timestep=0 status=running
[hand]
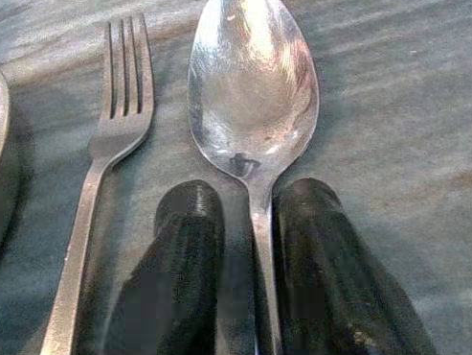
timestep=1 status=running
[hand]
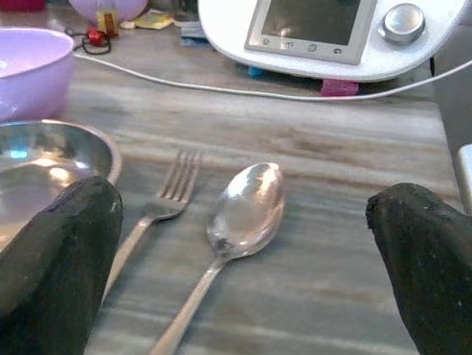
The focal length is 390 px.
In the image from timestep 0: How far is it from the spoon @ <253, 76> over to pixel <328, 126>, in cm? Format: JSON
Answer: {"value_cm": 2.8}
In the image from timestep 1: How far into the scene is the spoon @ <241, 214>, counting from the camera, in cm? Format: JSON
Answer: {"value_cm": 21.6}
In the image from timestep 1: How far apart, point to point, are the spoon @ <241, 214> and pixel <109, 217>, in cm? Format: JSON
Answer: {"value_cm": 13.1}
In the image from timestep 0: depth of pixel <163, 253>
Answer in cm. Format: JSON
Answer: {"value_cm": 7.2}
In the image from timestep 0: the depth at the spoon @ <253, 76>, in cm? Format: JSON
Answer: {"value_cm": 11.8}
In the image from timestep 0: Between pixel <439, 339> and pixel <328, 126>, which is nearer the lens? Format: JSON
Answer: {"value": "pixel <439, 339>"}
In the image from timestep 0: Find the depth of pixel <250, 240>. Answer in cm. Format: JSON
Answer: {"value_cm": 10.1}
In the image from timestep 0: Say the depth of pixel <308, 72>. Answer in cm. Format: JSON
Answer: {"value_cm": 11.7}
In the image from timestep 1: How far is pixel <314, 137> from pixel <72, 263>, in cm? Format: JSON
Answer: {"value_cm": 26.8}
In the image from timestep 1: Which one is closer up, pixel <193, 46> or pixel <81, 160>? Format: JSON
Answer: {"value": "pixel <81, 160>"}
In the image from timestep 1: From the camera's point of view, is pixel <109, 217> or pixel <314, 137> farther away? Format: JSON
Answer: {"value": "pixel <314, 137>"}
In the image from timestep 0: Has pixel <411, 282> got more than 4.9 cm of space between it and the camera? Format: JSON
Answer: {"value": true}
